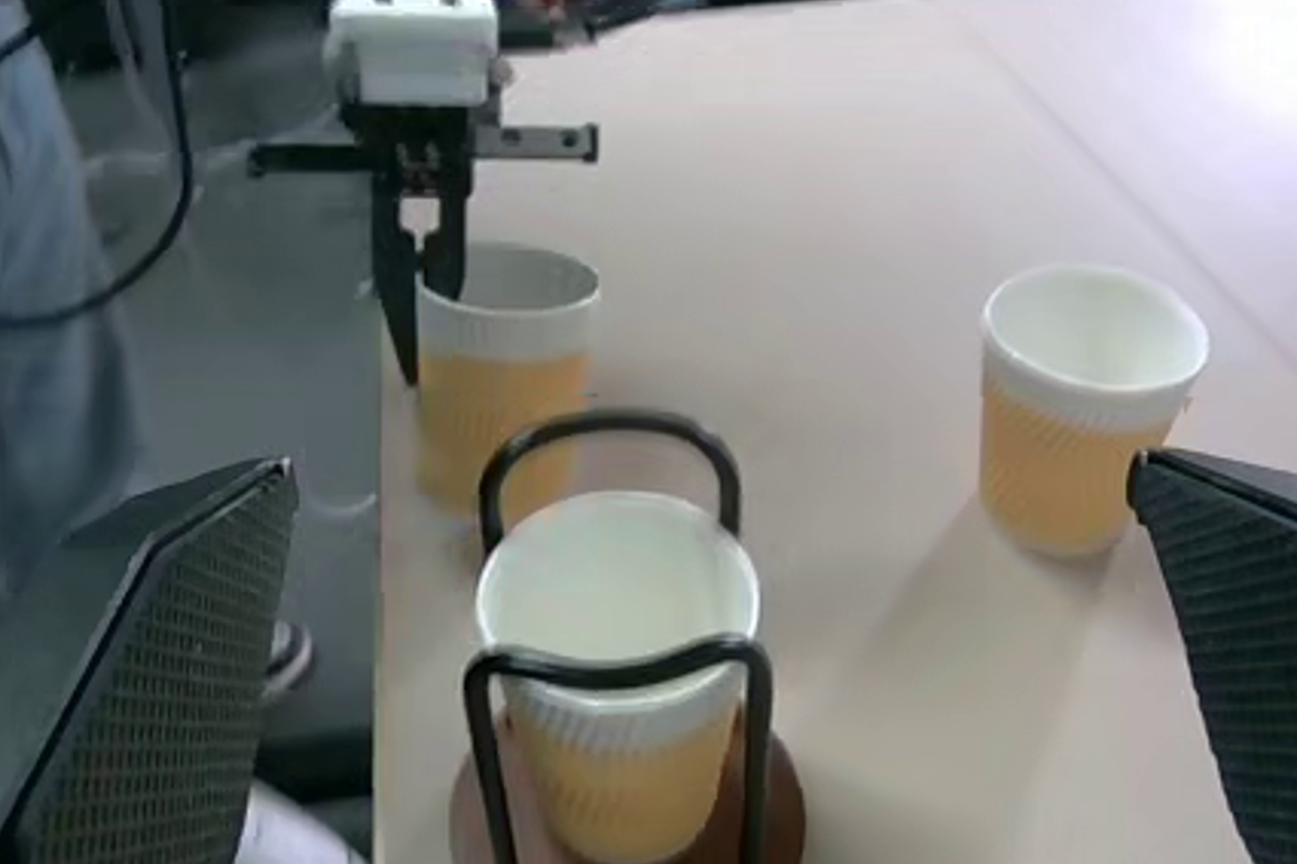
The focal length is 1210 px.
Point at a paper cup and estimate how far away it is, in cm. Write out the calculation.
Location: (1097, 355)
Opposite edges: (1002, 527), (1126, 272)
Apparent size = √((1126 - 1002)² + (527 - 272)²) = 284 px
Physical size ≈ 10.0 cm
Depth = focal length × physical size / apparent size = 1210 × 10.0 / 284 = 42.6 cm
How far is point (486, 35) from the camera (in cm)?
38.9
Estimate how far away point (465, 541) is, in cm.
44.8
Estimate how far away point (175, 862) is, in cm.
7.5
